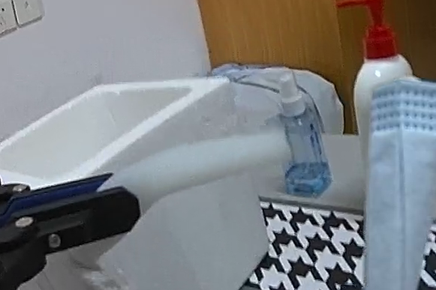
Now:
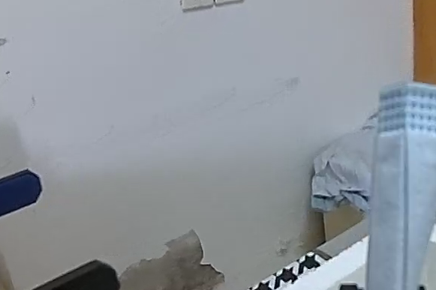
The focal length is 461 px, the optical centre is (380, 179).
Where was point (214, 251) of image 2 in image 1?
hidden
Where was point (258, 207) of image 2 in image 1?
hidden
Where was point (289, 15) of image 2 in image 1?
[82, 20]
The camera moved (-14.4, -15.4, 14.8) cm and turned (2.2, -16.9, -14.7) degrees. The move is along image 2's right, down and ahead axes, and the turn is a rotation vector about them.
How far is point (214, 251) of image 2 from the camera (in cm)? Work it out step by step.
In image 1: hidden, so can't triangulate
Estimated depth ~ 124.7 cm
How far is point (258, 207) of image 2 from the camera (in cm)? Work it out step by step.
In image 1: hidden, so can't triangulate
Estimated depth ~ 132.4 cm
